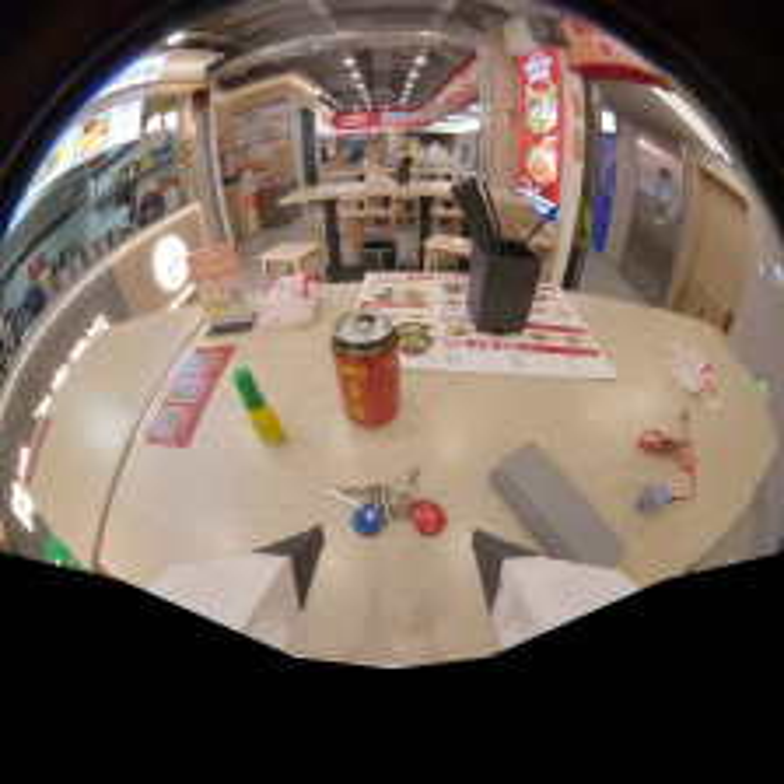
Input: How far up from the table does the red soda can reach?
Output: In this pose, the height of the red soda can is 112 mm.
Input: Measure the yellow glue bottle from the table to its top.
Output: The yellow glue bottle rises 93 mm from the table.
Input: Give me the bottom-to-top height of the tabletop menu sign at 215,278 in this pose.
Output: As it sits, the tabletop menu sign at 215,278 is 138 mm tall.
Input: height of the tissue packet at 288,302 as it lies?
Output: The tissue packet at 288,302 stands 54 mm high.
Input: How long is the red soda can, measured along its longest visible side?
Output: From one end to the other, the red soda can is roughly 108 mm.
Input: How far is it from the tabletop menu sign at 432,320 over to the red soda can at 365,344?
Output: Between the tabletop menu sign at 432,320 and the red soda can at 365,344, the distance is 239 mm.
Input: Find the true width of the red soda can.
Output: The real width of the red soda can is roughly 54 mm.
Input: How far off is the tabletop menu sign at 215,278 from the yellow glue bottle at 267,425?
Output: As the crow flies, the yellow glue bottle at 267,425 to the tabletop menu sign at 215,278 is 299 mm.
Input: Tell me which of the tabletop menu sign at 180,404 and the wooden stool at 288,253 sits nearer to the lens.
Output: Of the tabletop menu sign at 180,404 and the wooden stool at 288,253, the lower depth value goes to the tabletop menu sign.
